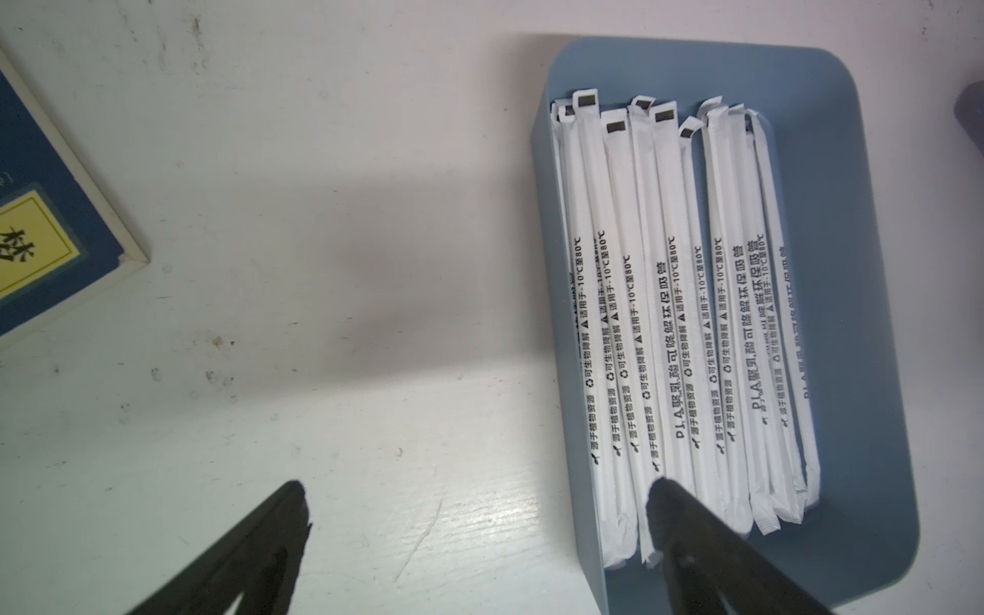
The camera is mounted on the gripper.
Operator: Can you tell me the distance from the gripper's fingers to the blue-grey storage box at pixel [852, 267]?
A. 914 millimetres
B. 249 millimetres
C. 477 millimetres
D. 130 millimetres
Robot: B.
